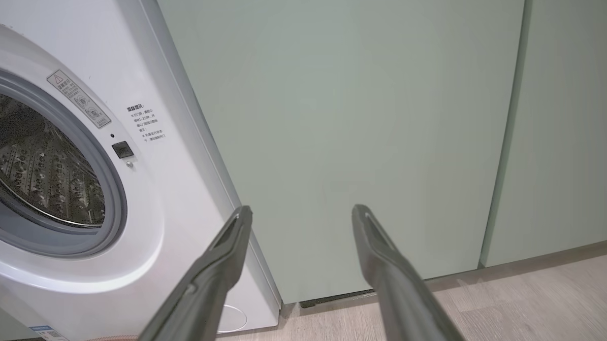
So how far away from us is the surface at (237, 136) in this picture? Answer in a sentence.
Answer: The camera sees the surface at (237, 136) at a depth of 355 mm.
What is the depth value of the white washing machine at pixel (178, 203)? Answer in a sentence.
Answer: The white washing machine at pixel (178, 203) has a depth from the camera of 380 mm.
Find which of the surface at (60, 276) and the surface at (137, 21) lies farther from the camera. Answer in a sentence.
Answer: Of the surface at (60, 276) and the surface at (137, 21), the camera is farther from the surface at (60, 276).
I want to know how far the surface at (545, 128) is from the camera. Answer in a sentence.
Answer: Measured from the camera, the surface at (545, 128) is 372 mm away.
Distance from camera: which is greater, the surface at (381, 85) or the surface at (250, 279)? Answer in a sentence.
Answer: Of the surface at (381, 85) and the surface at (250, 279), the more remote from the camera is the surface at (250, 279).
